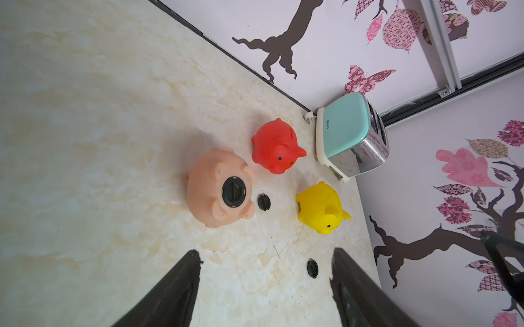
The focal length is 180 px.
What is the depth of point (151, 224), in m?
0.274
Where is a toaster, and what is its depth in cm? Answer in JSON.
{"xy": [352, 138], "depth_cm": 57.2}
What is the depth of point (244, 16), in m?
0.483
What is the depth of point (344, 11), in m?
0.489
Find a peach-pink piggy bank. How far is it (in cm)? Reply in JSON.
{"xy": [221, 182], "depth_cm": 26.4}
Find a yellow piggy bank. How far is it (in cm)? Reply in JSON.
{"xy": [321, 212], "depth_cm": 43.9}
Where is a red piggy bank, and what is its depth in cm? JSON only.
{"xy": [277, 152], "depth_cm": 39.3}
